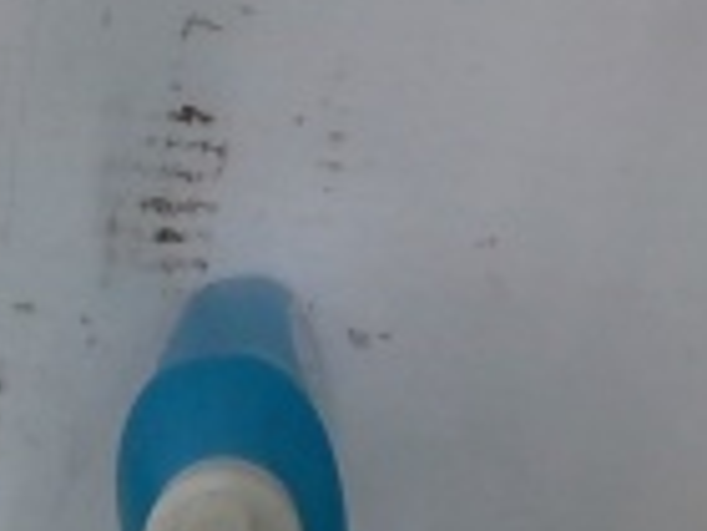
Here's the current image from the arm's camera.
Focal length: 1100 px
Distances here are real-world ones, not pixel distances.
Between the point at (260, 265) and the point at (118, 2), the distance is 11 centimeters.
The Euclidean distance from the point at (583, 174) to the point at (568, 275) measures 4 centimeters.
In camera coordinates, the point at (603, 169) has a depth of 41 centimeters.
